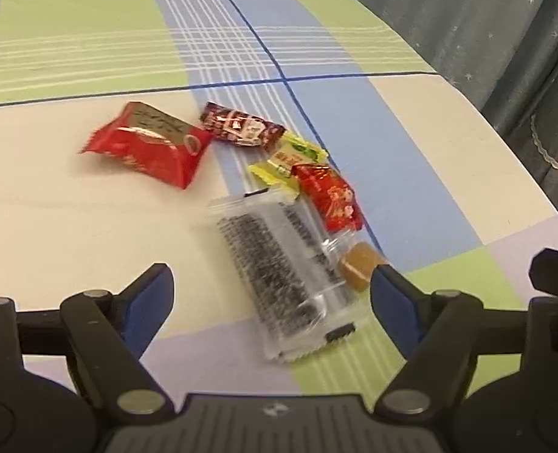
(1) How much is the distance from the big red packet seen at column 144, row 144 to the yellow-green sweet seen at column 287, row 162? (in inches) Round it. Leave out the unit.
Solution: 3
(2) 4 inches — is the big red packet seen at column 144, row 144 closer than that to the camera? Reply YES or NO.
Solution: NO
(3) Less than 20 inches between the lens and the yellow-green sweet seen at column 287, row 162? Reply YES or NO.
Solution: YES
